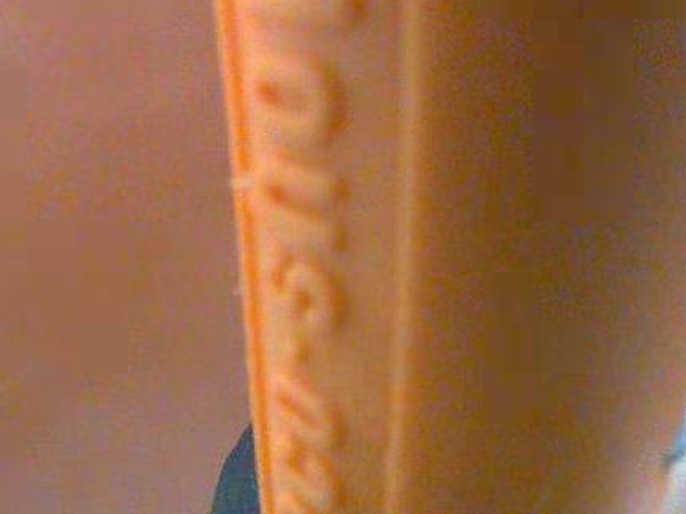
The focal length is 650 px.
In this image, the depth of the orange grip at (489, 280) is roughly 4.7cm.
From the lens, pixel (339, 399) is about 5.7cm away.
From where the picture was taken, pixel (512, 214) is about 4.5cm away.
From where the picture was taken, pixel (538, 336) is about 4.7cm away.
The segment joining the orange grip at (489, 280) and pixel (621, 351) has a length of 1.1cm.
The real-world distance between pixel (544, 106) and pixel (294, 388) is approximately 3.3cm.
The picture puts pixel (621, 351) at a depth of 4.7cm.
